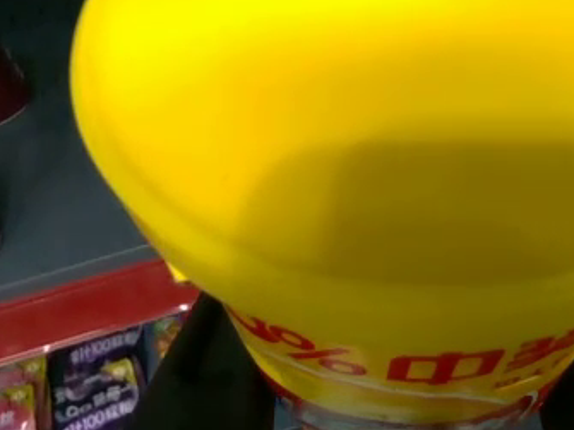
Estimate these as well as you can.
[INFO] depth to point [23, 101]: 47.4 cm
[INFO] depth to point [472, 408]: 6.3 cm
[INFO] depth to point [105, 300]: 35.6 cm
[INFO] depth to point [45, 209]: 39.7 cm
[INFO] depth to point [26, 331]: 36.1 cm
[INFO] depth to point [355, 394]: 6.2 cm
